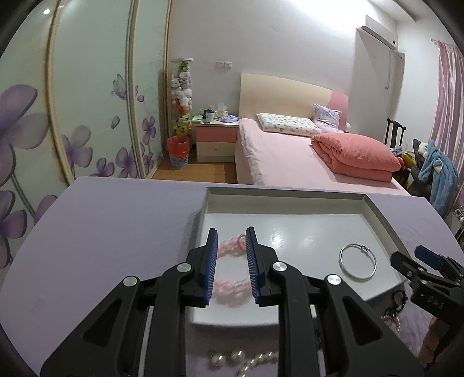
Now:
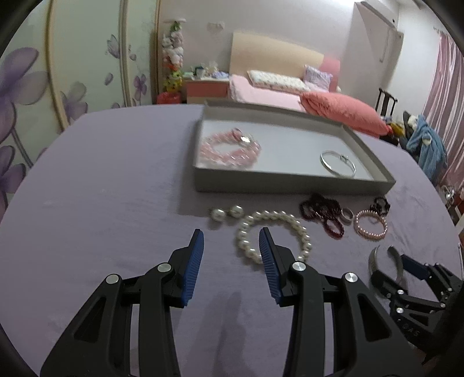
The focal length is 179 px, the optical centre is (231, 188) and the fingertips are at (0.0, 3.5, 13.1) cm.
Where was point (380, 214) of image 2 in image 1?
[395, 314]
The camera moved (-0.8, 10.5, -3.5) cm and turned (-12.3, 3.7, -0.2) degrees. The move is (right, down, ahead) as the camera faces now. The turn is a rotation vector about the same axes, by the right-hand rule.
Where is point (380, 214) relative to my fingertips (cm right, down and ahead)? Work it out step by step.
Match in image 1: (395, 314)
Lens distortion: too large to triangulate
Depth ≈ 19.7 cm
Right of the camera ≈ 22.3 cm
Down from the camera ≈ 3.9 cm
Offset = (right, down, depth) - fingertips = (22.3, 3.9, 19.7) - (0.0, 3.5, 13.1) = (22.3, 0.4, 6.6) cm
Would closing now pinch that exact spot? no
